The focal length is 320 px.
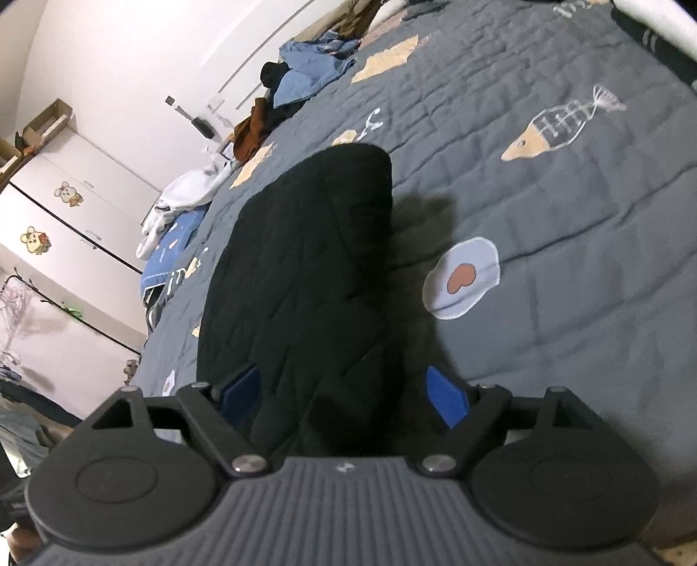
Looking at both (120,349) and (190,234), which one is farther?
(120,349)

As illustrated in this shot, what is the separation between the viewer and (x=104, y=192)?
1.897 meters

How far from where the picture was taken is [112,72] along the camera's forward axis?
1401mm

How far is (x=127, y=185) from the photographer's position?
2.093 meters

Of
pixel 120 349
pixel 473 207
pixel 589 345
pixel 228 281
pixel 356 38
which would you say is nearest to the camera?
pixel 589 345

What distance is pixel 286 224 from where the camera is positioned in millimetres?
257

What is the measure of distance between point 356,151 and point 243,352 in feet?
0.584

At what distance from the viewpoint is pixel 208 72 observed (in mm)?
1491

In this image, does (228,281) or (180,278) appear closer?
(228,281)

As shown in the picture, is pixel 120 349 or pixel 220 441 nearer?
pixel 220 441

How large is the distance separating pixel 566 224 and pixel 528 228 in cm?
3.0

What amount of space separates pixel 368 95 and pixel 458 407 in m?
0.655

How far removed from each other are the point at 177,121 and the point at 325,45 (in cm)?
140.9

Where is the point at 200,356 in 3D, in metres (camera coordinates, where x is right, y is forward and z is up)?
(-0.133, 0.271, -0.060)

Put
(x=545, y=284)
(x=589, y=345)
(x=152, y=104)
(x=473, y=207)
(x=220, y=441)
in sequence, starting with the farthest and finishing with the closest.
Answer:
(x=152, y=104) → (x=473, y=207) → (x=545, y=284) → (x=589, y=345) → (x=220, y=441)

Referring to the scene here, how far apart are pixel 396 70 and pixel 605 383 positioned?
67.9 cm

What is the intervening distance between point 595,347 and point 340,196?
0.653ft

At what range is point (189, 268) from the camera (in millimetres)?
827

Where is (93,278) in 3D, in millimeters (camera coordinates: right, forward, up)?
(-1708, 1697, 88)

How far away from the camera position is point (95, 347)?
1.904m

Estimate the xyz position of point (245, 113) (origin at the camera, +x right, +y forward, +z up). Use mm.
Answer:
(-621, 1731, 1107)

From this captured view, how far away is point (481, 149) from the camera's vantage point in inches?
10.75

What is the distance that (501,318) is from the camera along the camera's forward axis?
18.6 cm
